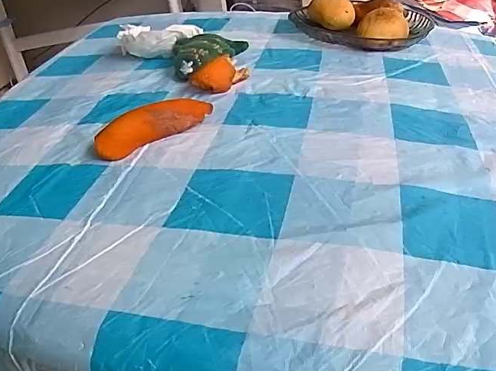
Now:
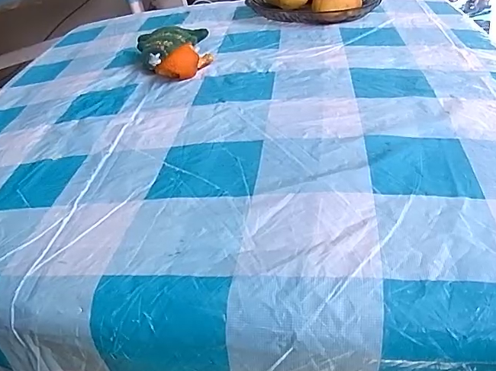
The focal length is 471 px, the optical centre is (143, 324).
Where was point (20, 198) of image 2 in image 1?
[32, 205]
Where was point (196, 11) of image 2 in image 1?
[236, 19]
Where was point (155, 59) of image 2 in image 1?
[187, 67]
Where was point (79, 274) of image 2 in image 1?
[85, 305]
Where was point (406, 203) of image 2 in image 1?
[436, 270]
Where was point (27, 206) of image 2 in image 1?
[38, 215]
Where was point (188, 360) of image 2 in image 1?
out of view
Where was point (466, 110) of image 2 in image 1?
out of view
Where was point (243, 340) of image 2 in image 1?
out of view
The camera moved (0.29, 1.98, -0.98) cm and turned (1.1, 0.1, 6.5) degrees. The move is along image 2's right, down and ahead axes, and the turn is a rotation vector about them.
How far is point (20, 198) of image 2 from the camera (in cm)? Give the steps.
Same point in image 1: (32, 205)
Lens distortion: too large to triangulate
Depth by eye ≈ 26.3 cm
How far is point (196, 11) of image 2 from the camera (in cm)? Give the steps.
Same point in image 1: (236, 19)
Lens distortion: too large to triangulate
Depth by eye ≈ 45.5 cm
